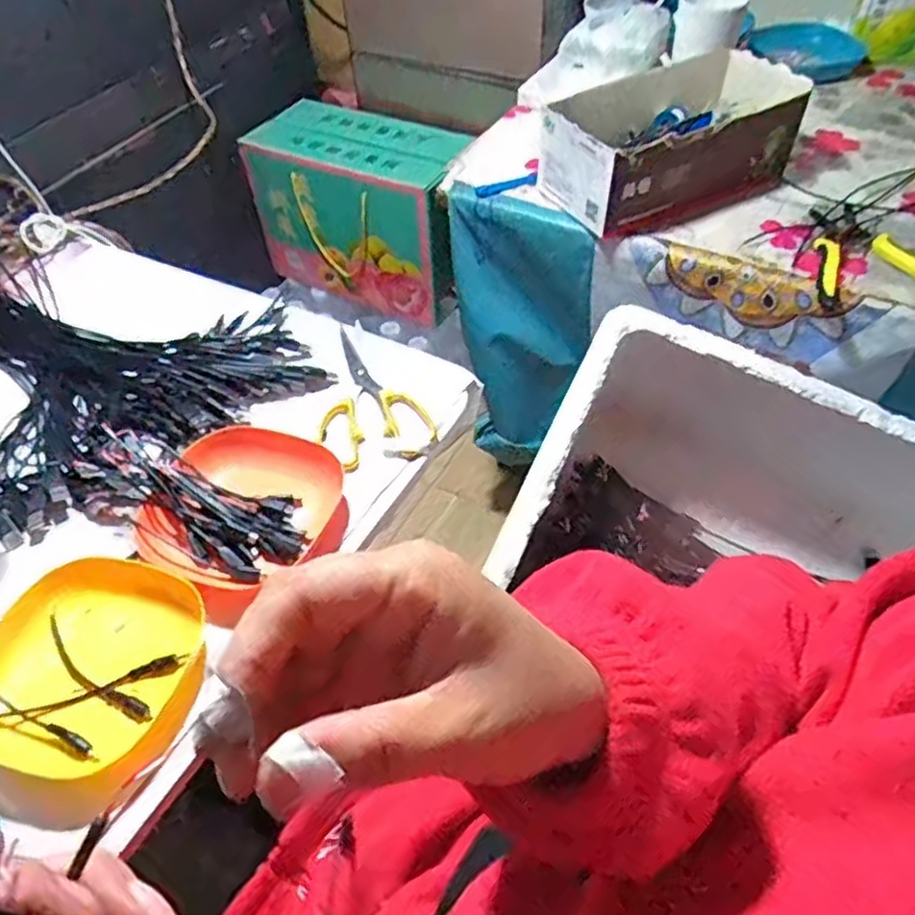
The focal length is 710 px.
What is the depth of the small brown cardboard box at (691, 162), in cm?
76.3
